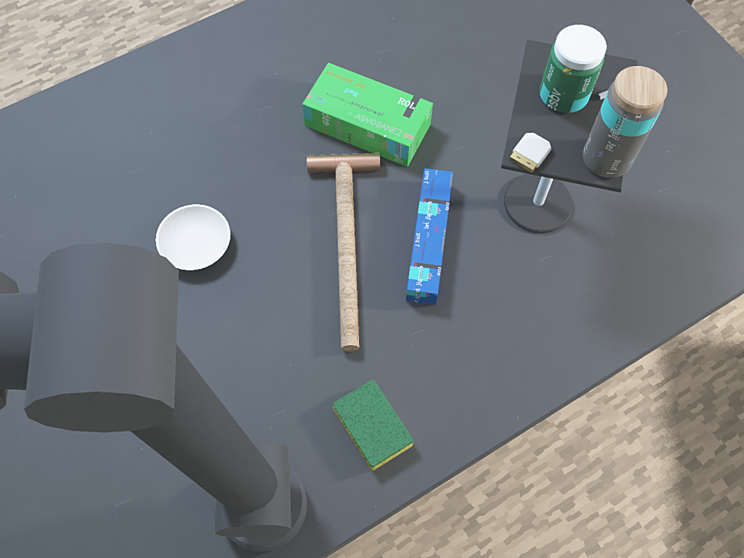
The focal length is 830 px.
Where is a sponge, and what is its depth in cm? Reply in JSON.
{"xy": [373, 424], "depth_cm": 107.7}
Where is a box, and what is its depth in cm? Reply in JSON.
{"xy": [429, 237], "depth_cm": 118.0}
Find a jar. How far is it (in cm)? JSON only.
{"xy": [624, 120], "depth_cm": 89.3}
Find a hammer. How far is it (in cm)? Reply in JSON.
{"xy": [346, 233], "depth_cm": 119.6}
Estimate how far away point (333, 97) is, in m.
1.260
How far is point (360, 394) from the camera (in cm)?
109.4
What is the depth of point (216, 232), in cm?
121.7
